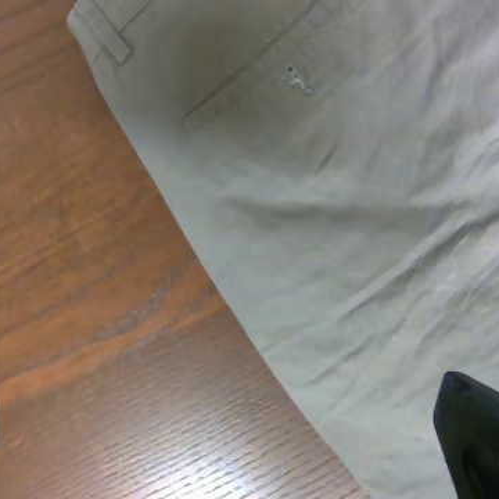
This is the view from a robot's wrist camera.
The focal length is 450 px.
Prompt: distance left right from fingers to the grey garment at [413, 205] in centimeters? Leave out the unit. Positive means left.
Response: -11.2

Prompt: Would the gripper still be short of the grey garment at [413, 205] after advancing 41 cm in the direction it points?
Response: No

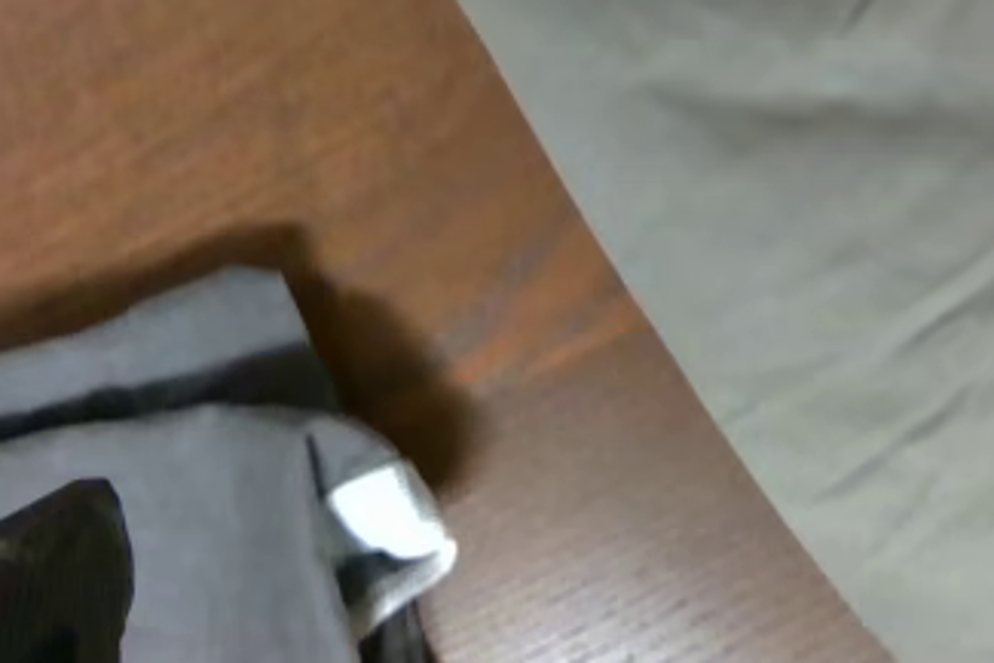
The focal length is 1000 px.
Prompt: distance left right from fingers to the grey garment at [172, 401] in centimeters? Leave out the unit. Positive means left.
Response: 12.4

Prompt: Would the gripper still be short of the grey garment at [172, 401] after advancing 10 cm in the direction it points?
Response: Yes

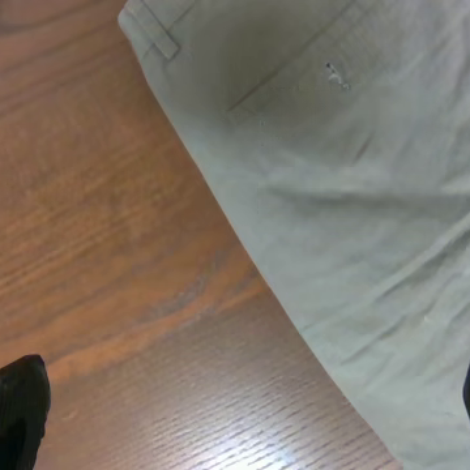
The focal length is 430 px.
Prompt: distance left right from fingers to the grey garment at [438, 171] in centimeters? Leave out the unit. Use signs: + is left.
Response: -10.9

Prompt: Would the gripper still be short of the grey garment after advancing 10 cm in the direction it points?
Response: Yes

